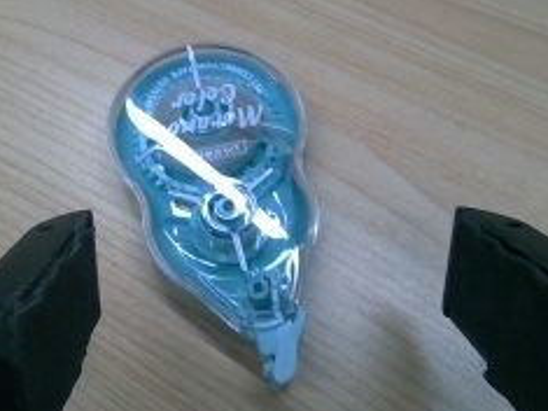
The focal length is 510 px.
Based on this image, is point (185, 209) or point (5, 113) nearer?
point (185, 209)

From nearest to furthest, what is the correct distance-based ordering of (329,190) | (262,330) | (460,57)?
1. (262,330)
2. (329,190)
3. (460,57)

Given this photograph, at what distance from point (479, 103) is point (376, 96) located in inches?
1.17

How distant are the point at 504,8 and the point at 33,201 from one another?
0.527 feet

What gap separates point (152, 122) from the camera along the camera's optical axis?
0.13 meters

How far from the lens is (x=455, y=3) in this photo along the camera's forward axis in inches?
6.85

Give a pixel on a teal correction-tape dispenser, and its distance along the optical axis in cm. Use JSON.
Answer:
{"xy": [220, 197], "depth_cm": 12.2}

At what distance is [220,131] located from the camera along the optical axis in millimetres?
133

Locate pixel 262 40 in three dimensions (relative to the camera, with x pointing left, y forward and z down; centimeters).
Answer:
(0.4, 16.4, -5.3)

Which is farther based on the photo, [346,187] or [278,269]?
[346,187]

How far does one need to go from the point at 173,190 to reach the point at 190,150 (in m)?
0.01

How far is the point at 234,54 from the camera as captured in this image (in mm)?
143

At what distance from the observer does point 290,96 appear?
140 millimetres

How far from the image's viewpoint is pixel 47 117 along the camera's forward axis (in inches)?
5.77

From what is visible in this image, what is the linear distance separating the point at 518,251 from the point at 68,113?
0.409 feet

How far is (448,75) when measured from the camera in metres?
0.16

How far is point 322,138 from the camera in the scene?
0.482 ft

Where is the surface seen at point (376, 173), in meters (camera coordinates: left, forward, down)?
(-0.028, 0.142, -0.009)
